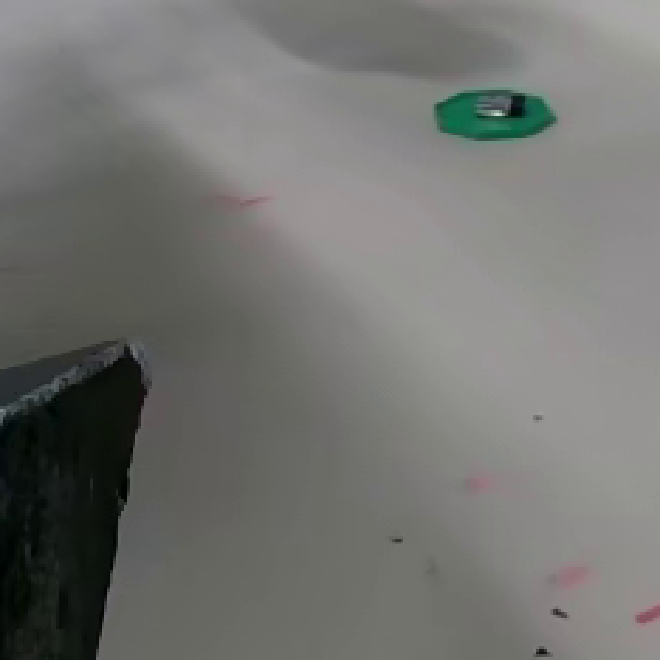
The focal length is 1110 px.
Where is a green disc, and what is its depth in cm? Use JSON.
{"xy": [492, 114], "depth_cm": 45.1}
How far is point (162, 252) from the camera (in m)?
0.362
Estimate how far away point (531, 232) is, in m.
0.368
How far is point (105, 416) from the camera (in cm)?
9.3
